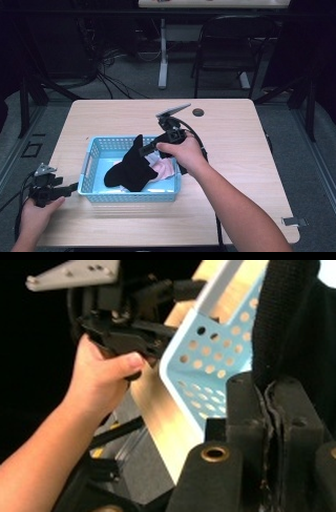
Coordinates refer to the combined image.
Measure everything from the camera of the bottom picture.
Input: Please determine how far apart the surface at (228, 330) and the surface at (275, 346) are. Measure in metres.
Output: 0.223 metres
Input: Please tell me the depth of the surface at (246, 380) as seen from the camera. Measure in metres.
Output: 0.110 metres
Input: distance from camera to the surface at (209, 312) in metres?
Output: 0.293 metres
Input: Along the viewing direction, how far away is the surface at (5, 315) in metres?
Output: 1.088 metres
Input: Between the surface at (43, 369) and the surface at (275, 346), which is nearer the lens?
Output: the surface at (275, 346)
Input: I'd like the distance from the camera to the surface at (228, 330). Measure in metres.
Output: 0.309 metres
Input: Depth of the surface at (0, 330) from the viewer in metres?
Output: 1.116 metres
